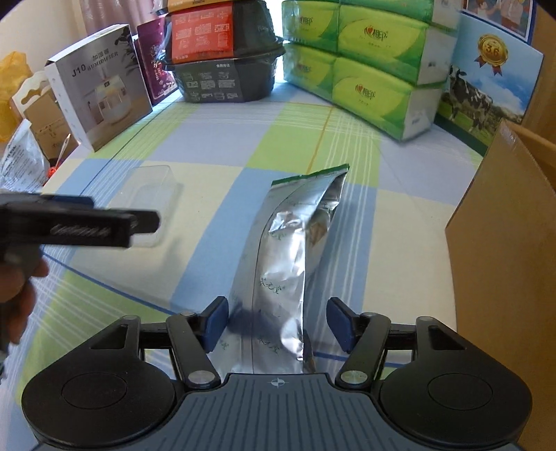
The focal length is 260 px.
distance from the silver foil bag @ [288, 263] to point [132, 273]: 6.6 in
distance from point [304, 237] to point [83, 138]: 17.2 in
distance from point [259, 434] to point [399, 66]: 13.2 in
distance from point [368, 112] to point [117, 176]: 13.8 in
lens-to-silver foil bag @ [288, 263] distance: 4.5 in
